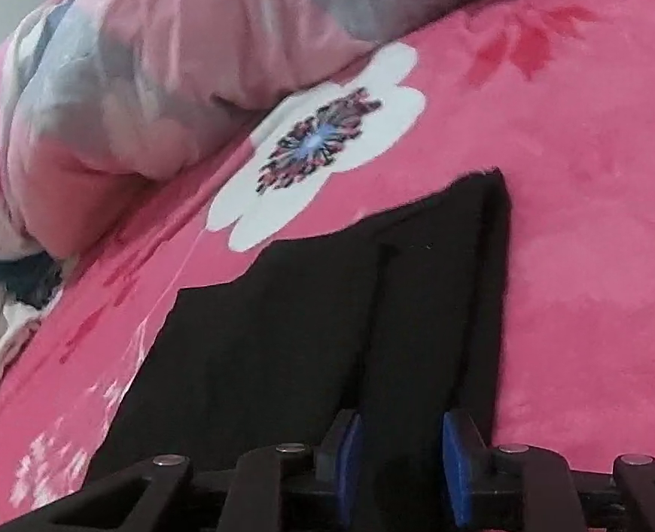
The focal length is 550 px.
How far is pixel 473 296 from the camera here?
0.694 ft

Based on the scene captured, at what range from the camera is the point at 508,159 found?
28.8 centimetres

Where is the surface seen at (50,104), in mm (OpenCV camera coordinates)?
(-304, -174, 541)

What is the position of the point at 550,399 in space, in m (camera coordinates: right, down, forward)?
(0.070, 0.042, 0.164)

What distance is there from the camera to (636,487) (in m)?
0.07

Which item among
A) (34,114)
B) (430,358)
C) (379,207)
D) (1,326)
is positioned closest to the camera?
(430,358)

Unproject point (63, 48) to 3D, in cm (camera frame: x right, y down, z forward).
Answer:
(-29.6, -23.8, 54.0)

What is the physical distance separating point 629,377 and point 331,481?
0.363 feet

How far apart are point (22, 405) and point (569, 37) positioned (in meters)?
0.61

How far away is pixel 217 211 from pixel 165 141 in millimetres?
128

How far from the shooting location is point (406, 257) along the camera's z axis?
251mm

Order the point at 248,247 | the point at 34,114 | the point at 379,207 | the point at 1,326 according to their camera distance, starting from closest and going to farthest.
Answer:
the point at 379,207 → the point at 248,247 → the point at 34,114 → the point at 1,326

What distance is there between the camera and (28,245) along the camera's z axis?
28.51 inches

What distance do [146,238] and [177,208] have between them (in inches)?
2.01

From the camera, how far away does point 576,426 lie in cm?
15.2

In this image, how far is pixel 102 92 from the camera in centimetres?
54.3

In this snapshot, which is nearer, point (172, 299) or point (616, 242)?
point (616, 242)

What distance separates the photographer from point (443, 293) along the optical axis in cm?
22.0

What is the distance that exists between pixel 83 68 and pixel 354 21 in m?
0.28

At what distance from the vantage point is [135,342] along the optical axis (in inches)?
17.13

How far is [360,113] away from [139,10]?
266 mm

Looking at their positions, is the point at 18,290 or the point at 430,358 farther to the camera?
the point at 18,290

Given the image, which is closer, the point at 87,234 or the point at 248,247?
the point at 248,247
